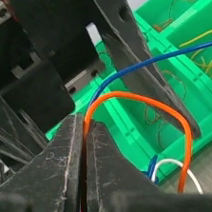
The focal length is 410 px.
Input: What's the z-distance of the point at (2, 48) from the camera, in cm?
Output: around 23.7 cm
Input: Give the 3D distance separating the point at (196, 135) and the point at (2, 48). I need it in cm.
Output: around 12.6 cm
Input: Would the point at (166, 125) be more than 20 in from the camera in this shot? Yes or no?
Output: yes
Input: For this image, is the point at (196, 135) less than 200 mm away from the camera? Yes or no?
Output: no
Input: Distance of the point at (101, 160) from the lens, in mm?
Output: around 101 mm
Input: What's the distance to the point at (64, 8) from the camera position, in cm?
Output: around 23.5 cm
